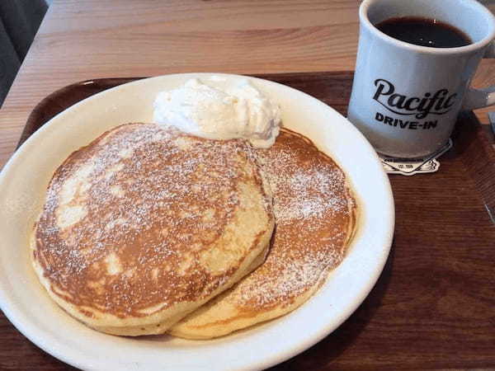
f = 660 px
> Could a parallel gripper set to 33 cm close around the pancake near (150, 227)? (yes/no)
yes
> How far off is the whipped cream dollop near (219, 110) from the paper coaster near (414, 163)?
14.7 cm
> In the real world, how long is the black coffee?
6.6 cm
> Determine the length of the whipped cream dollop.
8.9 cm
> distance camera the paper coaster
48.2 cm
